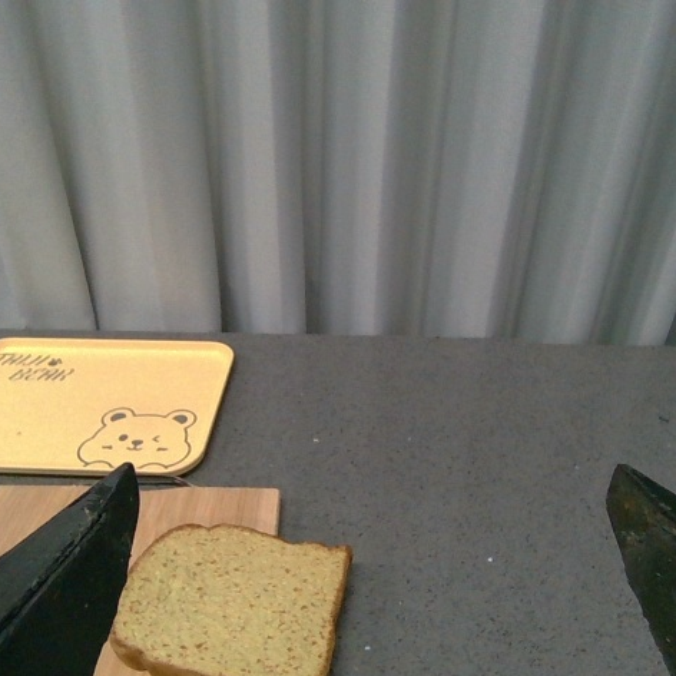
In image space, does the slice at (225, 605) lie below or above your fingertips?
below
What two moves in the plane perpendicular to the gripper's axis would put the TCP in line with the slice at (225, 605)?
left by 3 in and down by 10 in
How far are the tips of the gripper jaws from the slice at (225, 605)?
12 in
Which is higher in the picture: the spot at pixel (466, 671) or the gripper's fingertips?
the gripper's fingertips
